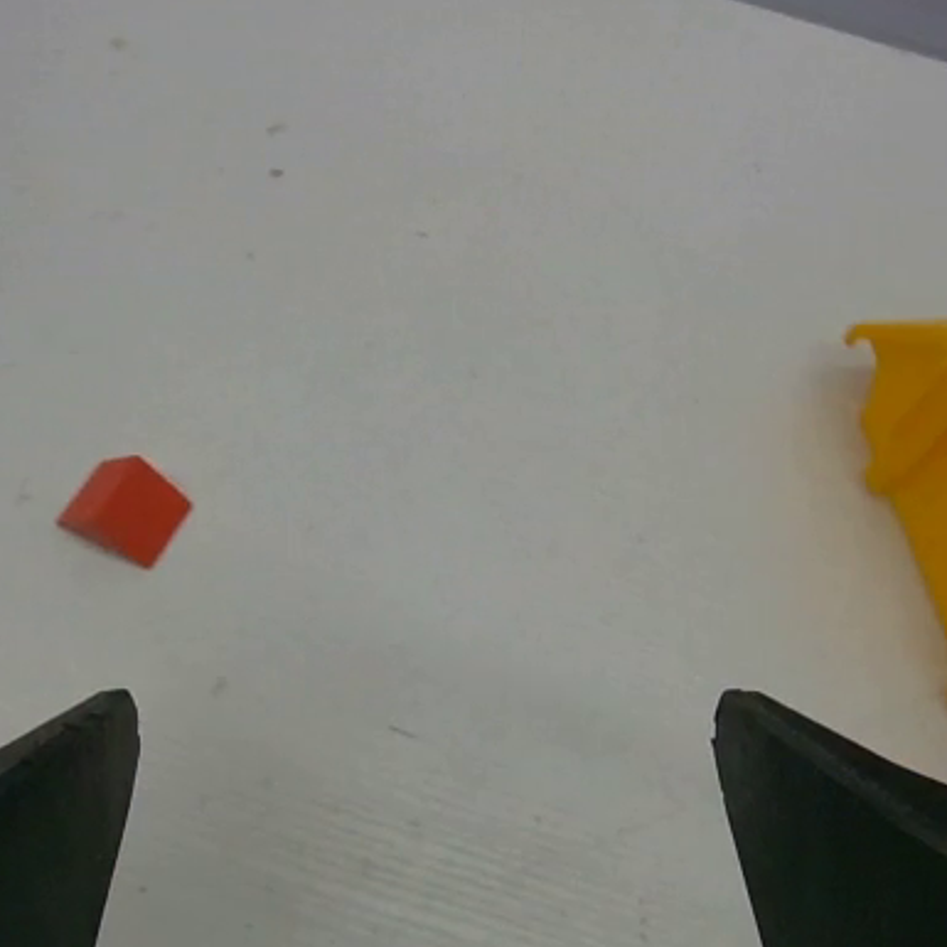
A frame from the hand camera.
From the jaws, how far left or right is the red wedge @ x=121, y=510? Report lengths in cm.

10.5 centimeters left

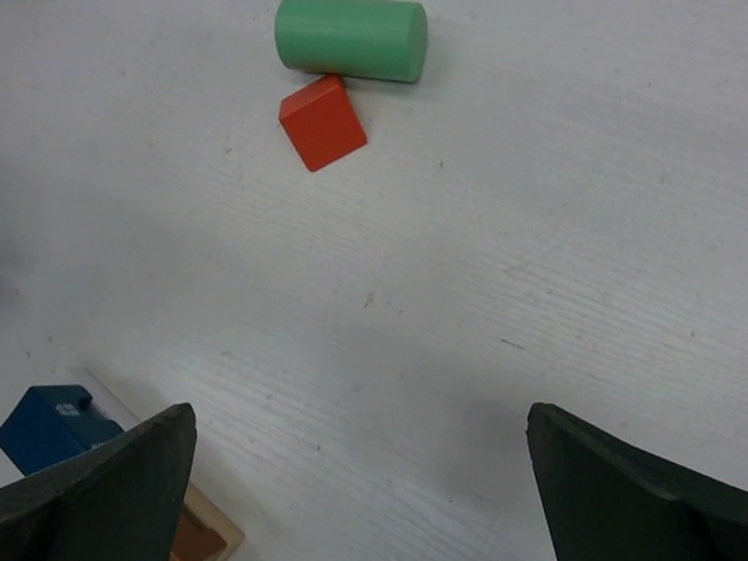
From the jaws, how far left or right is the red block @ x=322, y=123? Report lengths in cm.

1.9 centimeters left

